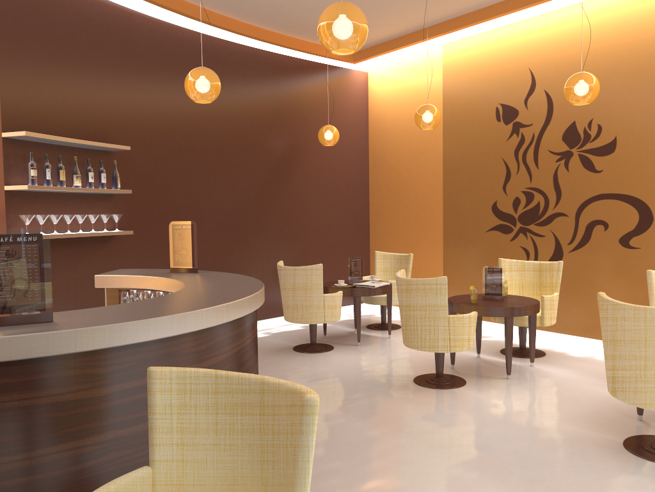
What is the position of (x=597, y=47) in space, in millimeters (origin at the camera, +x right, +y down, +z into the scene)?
(2963, -2182, 6233)

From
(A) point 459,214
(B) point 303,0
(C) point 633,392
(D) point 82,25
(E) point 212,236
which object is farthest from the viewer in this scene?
(A) point 459,214

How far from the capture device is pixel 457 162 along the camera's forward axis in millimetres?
7788

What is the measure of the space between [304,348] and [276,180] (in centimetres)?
259

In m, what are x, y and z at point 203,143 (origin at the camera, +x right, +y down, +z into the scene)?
(-1.54, -1.27, 7.04)

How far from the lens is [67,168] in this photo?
5.45m

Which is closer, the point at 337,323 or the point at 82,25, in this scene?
the point at 82,25

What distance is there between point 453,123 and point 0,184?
5528mm

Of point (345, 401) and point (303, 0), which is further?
point (303, 0)

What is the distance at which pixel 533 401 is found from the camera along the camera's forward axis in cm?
465

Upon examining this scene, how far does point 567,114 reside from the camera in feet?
21.4

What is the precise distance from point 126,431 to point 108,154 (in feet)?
13.3

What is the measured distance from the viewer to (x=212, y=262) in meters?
7.21

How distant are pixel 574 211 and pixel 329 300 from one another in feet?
9.82

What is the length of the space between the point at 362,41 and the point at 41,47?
3442 mm

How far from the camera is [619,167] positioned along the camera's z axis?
20.0 feet

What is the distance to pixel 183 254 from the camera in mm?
4563

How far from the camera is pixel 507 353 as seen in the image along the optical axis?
5.24m

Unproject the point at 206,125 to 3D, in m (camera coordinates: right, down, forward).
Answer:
(-1.51, -1.50, 7.08)

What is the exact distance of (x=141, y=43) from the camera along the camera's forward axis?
6.27 meters

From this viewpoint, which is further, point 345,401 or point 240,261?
point 240,261

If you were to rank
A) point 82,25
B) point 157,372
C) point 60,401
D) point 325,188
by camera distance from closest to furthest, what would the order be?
point 157,372
point 60,401
point 82,25
point 325,188

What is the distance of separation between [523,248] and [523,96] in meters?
1.86
